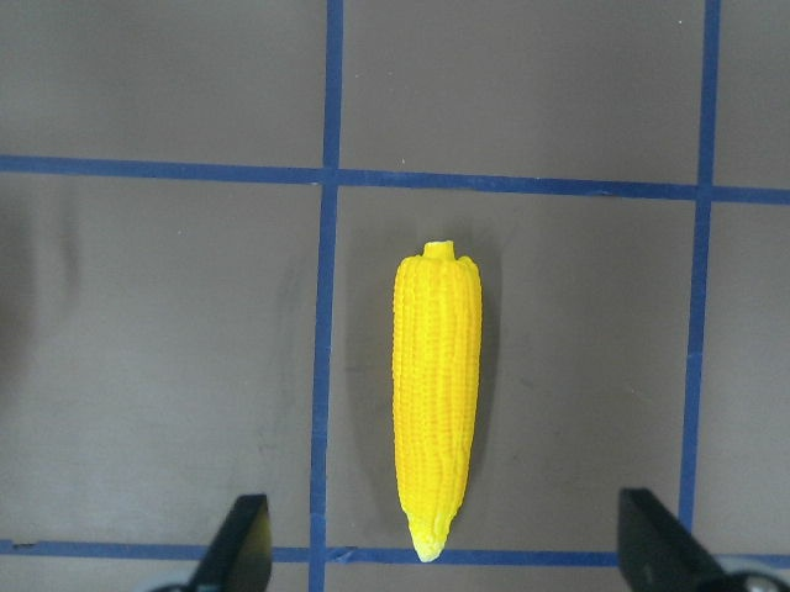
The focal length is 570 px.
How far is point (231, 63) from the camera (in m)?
0.348
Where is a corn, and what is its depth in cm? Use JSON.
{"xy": [437, 302], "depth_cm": 31.5}
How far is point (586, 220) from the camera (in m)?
0.360
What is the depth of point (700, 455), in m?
0.371
